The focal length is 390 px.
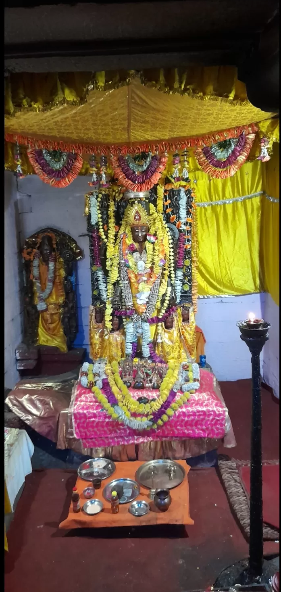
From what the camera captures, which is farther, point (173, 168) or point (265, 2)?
point (173, 168)

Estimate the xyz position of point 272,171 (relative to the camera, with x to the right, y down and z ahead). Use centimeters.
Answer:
(156, -146, 454)

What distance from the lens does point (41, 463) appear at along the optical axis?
372cm

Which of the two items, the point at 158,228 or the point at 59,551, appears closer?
the point at 59,551

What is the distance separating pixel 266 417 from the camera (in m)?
4.09

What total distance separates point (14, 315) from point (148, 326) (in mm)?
1706

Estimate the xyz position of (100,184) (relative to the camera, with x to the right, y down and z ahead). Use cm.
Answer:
(-44, -123, 427)

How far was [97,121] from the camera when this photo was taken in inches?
99.7

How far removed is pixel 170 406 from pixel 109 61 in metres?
2.92

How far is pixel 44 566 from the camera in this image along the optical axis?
2657 mm

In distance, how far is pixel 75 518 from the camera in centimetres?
285

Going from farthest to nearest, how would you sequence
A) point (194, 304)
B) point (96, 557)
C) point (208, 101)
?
point (194, 304) > point (96, 557) > point (208, 101)

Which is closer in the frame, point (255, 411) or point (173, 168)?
point (255, 411)

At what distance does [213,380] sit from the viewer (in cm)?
404

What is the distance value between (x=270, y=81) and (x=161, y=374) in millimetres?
3255

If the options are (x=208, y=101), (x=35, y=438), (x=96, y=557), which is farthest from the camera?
(x=35, y=438)

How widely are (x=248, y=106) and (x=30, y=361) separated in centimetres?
367

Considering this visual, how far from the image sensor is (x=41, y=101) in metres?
1.47

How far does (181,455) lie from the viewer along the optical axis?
3596 mm

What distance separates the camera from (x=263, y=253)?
16.8 feet

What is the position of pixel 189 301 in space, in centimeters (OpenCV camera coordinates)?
(56, 7, 438)

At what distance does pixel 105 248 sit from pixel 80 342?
1.55 meters

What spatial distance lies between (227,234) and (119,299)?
1858 mm
